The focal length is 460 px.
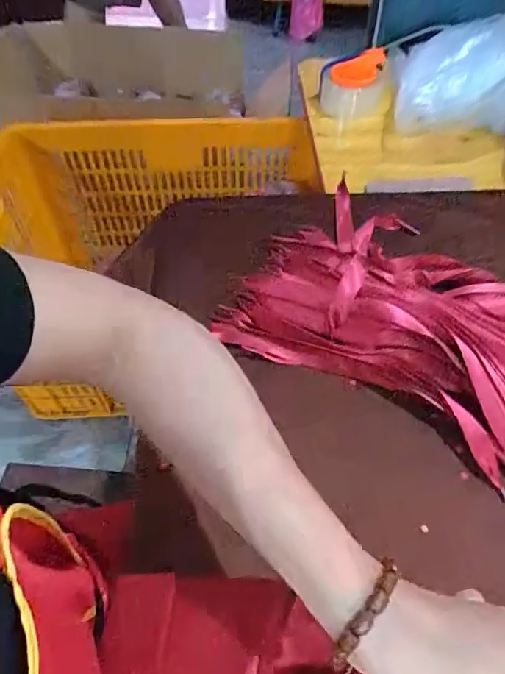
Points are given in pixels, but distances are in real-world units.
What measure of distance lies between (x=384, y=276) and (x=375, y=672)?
35.8cm

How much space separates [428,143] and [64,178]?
0.787 meters

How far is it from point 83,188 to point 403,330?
937 millimetres

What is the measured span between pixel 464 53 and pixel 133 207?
0.782 m

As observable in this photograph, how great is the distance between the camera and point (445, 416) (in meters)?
0.407

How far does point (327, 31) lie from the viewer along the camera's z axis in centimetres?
200.4

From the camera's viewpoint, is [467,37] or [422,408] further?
[467,37]

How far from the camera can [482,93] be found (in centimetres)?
73.6

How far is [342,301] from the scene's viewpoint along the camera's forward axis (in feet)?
1.472

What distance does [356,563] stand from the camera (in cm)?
21.0

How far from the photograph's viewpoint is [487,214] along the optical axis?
1.979ft

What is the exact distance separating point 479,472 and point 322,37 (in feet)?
7.296

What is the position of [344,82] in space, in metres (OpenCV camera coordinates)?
(0.171, -0.472, 0.855)

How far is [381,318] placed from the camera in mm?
434

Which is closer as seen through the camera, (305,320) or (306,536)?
(306,536)

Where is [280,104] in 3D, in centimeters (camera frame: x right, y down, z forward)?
(8.2, -67.3, 133.6)

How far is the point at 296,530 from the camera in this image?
218mm

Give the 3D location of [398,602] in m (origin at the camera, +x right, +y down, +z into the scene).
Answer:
(0.063, 0.116, 0.201)

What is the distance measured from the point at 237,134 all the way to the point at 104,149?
0.962ft

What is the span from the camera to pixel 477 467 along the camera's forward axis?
384mm

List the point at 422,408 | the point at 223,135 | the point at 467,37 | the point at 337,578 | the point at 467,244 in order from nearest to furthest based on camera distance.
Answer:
the point at 337,578 < the point at 422,408 < the point at 467,244 < the point at 467,37 < the point at 223,135

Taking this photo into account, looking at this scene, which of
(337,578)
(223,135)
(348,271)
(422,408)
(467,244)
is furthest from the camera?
(223,135)

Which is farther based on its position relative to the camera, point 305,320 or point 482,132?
point 482,132
